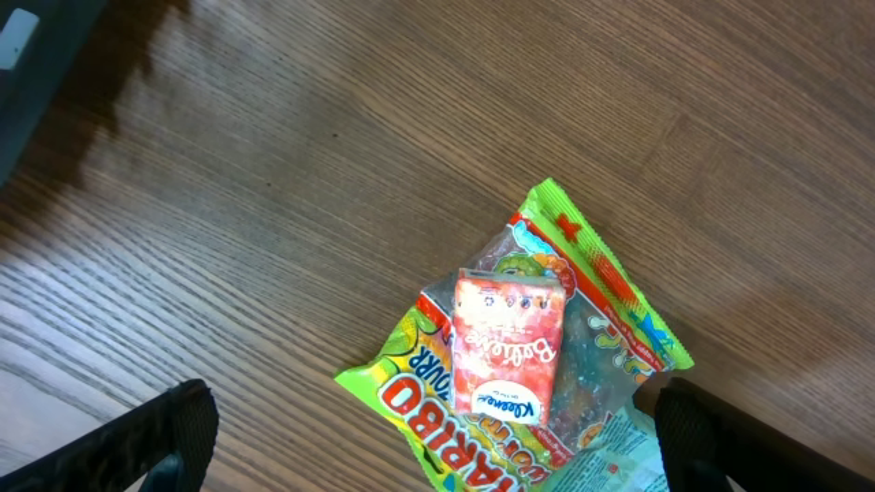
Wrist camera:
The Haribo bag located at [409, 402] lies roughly 156 mm from the fingertips.
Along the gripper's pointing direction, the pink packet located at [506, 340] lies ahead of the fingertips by 99 mm.
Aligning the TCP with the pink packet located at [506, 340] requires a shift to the right.
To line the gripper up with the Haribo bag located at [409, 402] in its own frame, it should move 16 mm left and 110 mm down.
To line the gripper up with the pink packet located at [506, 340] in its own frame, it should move 32 mm right and 60 mm down.
